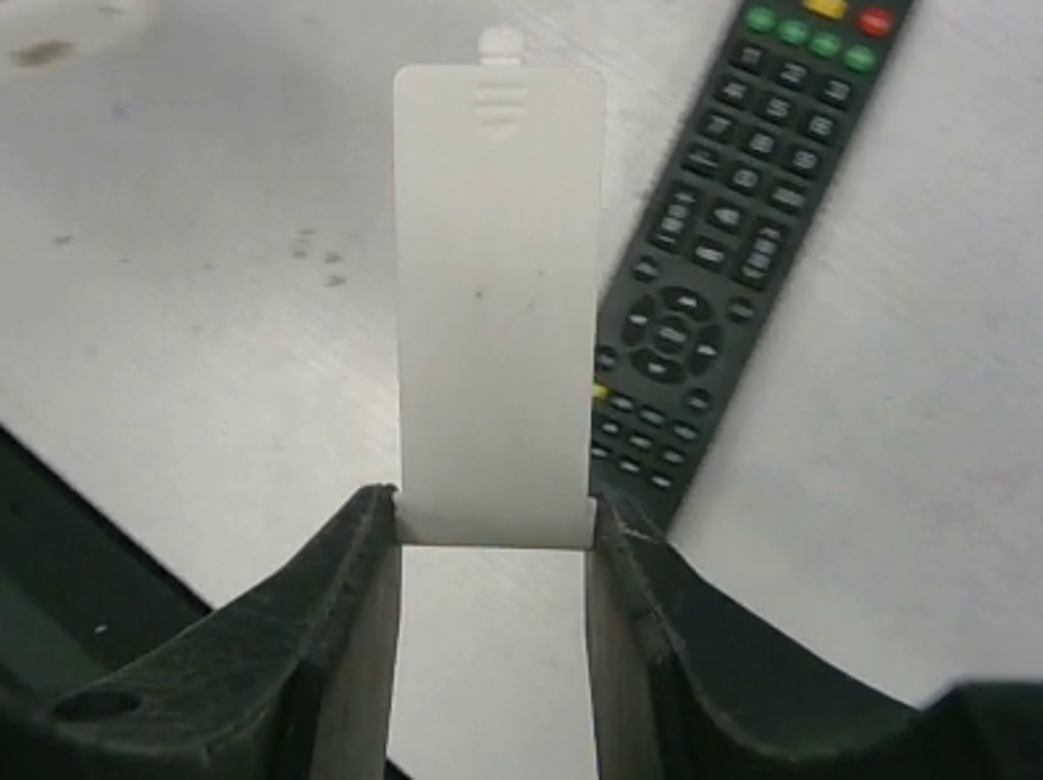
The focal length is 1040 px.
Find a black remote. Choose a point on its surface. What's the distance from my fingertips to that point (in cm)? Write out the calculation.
Where the fingertips would meet: pixel (491, 513), depth ≈ 14.9 cm
Black remote: pixel (818, 19), depth ≈ 29.0 cm
Ahead = object depth − fingertip depth = 29.0 − 14.9 = 14.1 cm
Right of the fingertips ≈ 8.9 cm
Down from the fingertips ≈ -12.1 cm
Total distance = √(ahead² + right² + down²) = √(14.1² + 8.9² + (-12.1)²) = 20.6 cm
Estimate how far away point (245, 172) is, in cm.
34.0
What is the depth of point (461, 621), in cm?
33.3
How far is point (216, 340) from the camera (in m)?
0.345
